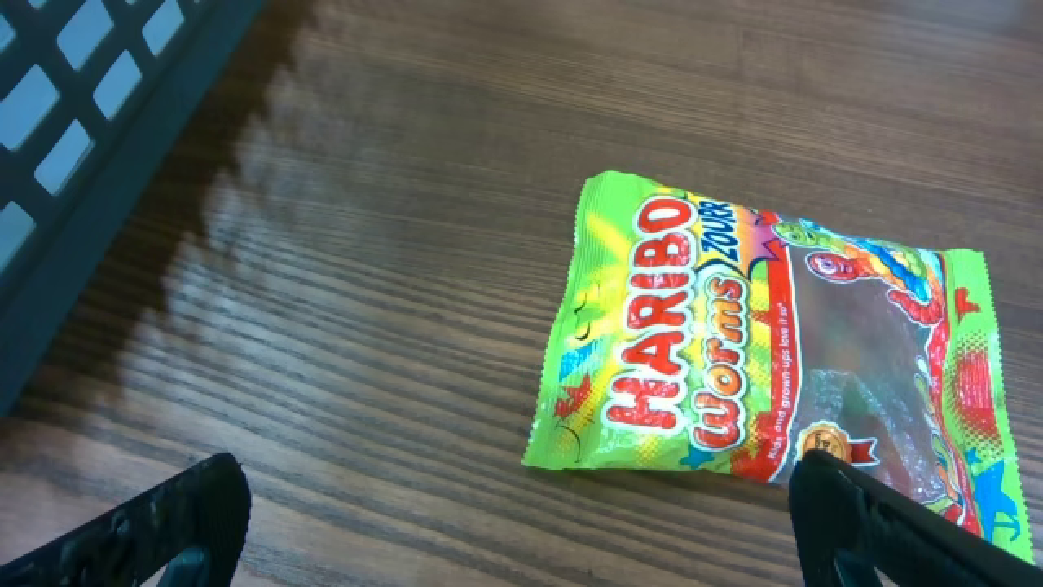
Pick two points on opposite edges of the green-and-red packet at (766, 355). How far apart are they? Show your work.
Actual size ≈ 17.7 cm
Endpoints: (558, 316), (1005, 400)
Size in pixels = √((1005 − 558)² + (400 − 316)²) = 455 px
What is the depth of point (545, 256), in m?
0.237
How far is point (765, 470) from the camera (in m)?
0.174
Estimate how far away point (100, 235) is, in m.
0.211
